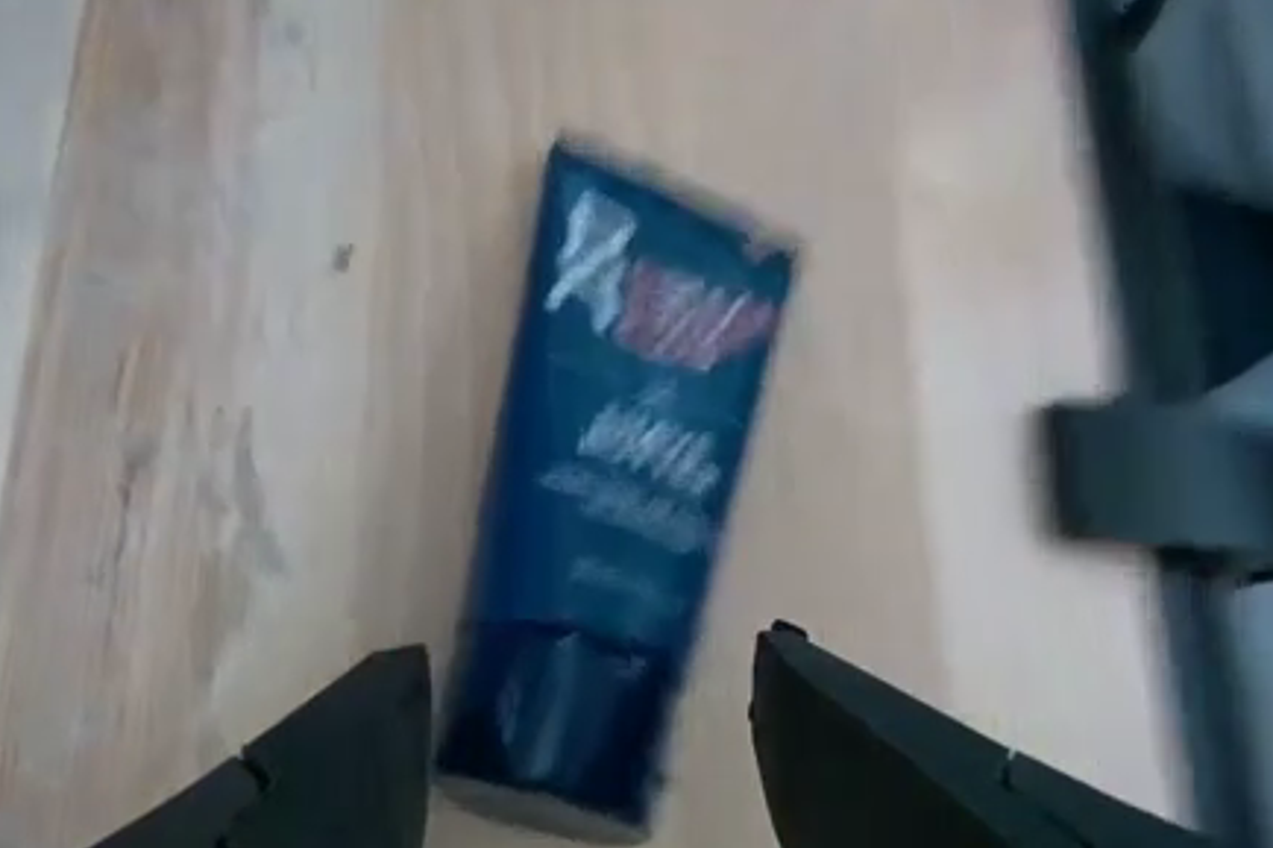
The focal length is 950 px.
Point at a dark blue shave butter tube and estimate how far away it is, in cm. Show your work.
Pixel: (655, 294)
Edge pixels: (492, 468), (723, 525)
Apparent span = √((723 - 492)² + (525 - 468)²) = 238 px
Real span ≈ 3.3 cm
Depth = focal length × real span / apparent span = 950 × 3.3 / 238 = 13.2 cm
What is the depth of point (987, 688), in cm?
15.8
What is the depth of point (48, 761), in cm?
11.8
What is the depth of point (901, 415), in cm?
16.7
